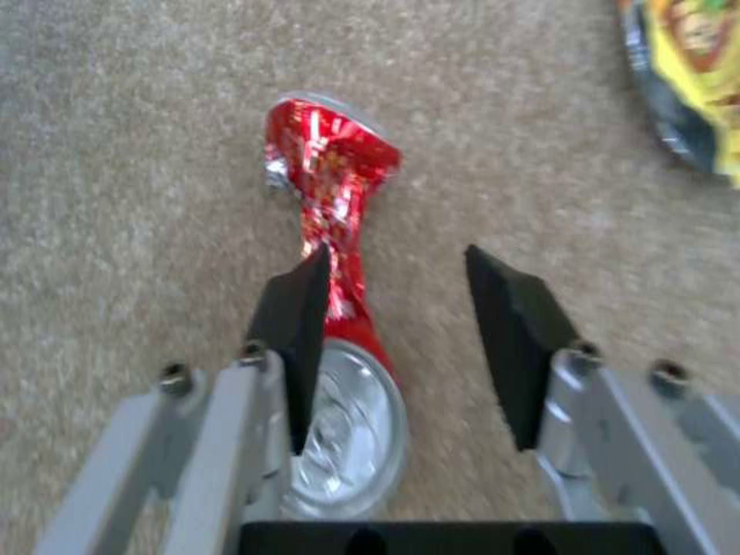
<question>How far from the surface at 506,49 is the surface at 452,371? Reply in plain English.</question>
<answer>A string stretched from the surface at 452,371 to the surface at 506,49 would measure 12.1 cm.</answer>
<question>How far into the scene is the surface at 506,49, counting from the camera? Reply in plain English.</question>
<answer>In this image, the depth of the surface at 506,49 is roughly 17.9 cm.</answer>
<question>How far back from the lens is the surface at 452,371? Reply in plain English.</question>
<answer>The depth at the surface at 452,371 is 14.1 cm.</answer>
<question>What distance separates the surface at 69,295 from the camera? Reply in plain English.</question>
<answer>The surface at 69,295 lies at roughly 15.3 cm from the camera.</answer>
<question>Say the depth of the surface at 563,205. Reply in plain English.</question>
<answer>The depth at the surface at 563,205 is 15.8 cm.</answer>
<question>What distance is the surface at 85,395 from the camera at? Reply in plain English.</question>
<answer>Seen from the camera, the surface at 85,395 lies at a depth of 14.2 cm.</answer>
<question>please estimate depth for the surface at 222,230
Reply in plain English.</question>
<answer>Measured from the camera, the surface at 222,230 is 15.9 cm away.</answer>
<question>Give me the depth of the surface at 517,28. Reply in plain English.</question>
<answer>The range from the camera to the surface at 517,28 is 18.3 cm.</answer>
